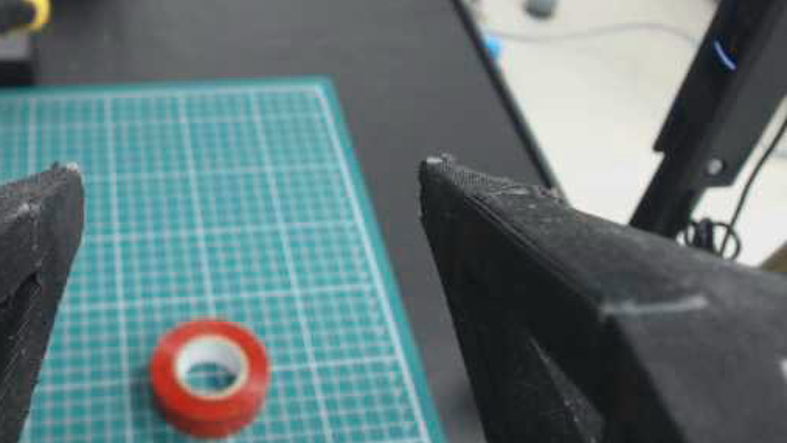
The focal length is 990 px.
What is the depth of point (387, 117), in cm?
68.9
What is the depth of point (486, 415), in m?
0.135
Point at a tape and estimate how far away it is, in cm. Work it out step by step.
Location: (205, 412)
Edge pixels: (152, 379), (269, 379)
Span in pixels = 269 - 152 = 117 px
Actual span: about 5.8 cm
Distance = focal length * actual span / span in pixels = 990 * 5.8 / 117 = 49.1 cm
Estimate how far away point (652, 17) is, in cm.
226.2
